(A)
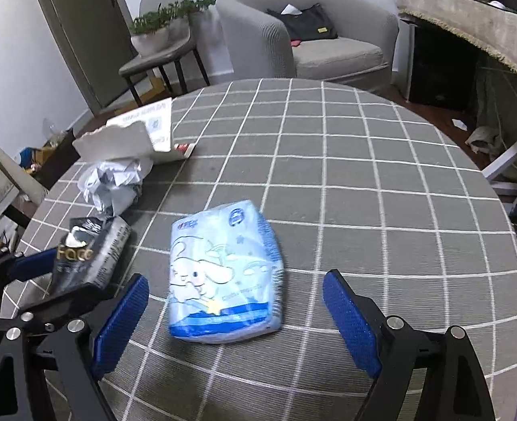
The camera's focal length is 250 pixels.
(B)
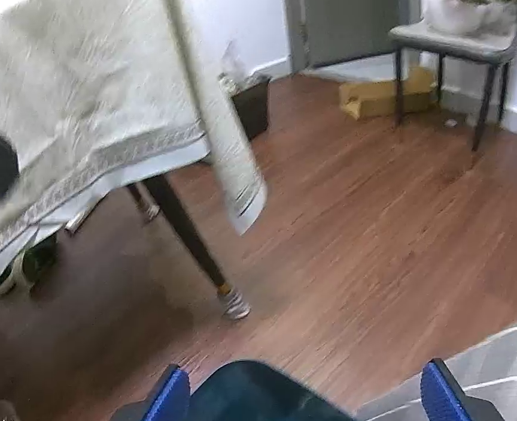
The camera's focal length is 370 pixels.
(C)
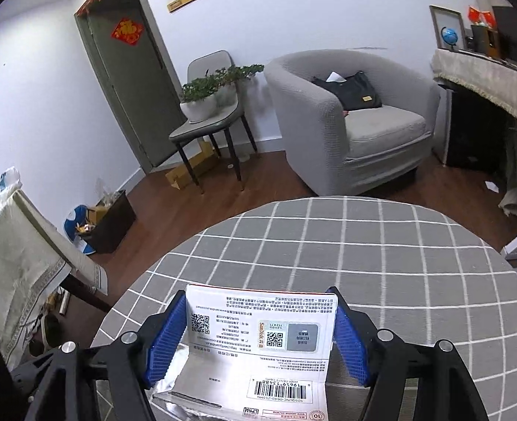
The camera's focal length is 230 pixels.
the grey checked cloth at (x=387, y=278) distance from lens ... 0.165 metres
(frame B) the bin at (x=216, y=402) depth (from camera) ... 0.426 metres
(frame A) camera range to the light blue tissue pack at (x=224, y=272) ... 0.123 metres
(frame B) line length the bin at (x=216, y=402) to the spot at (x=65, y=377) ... 0.561 metres
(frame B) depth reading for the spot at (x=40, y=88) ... 0.351 metres
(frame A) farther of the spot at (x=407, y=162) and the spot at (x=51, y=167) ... The spot at (x=51, y=167)
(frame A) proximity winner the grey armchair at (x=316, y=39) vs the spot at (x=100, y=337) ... The spot at (x=100, y=337)
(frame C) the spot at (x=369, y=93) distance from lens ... 0.948 metres
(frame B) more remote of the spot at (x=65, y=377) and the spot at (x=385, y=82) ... The spot at (x=385, y=82)
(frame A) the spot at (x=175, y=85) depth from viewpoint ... 1.583 metres
